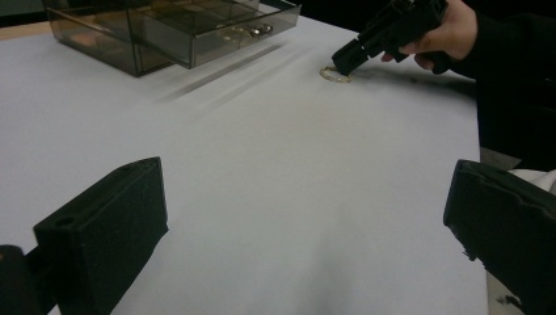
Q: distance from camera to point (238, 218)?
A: The depth is 18.3 cm.
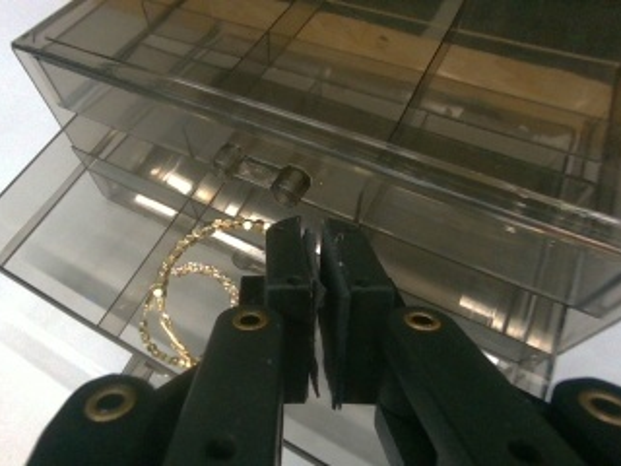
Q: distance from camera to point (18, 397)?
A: The depth is 18.5 cm.
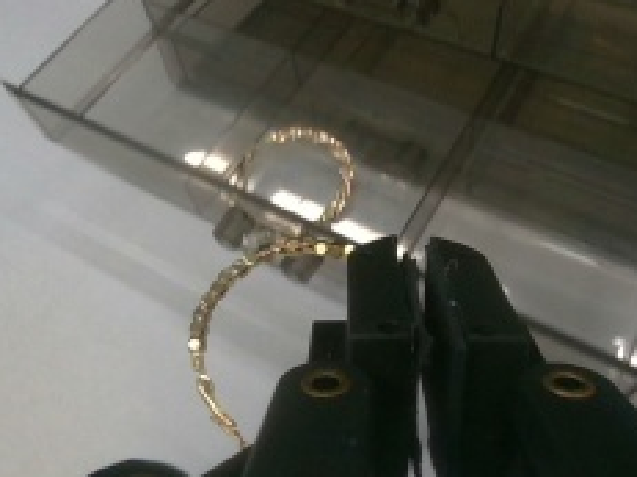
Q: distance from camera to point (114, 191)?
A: The depth is 26.6 cm.
